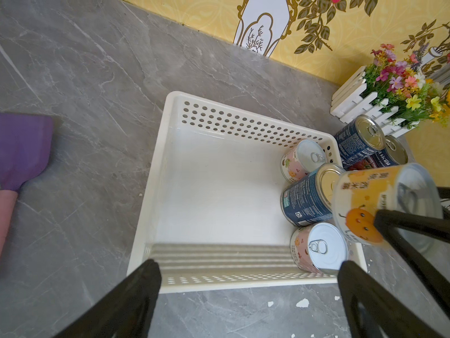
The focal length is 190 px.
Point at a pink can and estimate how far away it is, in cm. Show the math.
Location: (303, 159)
Edge pixels: (282, 173), (320, 146)
Size in pixels = √((320 − 282)² + (173 − 146)²) = 47 px
True size ≈ 9.7 cm
Depth = focal length × true size ÷ size in pixels = 190 × 9.7 ÷ 47 = 39.2 cm
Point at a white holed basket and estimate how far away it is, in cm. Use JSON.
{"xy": [215, 230], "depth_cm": 32.0}
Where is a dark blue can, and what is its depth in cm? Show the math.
Location: (360, 139)
Edge pixels: (349, 123), (366, 156)
Size in pixels = √((366 − 349)² + (156 − 123)²) = 37 px
True size ≈ 7.8 cm
Depth = focal length × true size ÷ size in pixels = 190 × 7.8 ÷ 37 = 40.1 cm
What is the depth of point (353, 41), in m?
0.572
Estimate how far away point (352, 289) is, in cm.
8.3
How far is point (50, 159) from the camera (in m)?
0.273
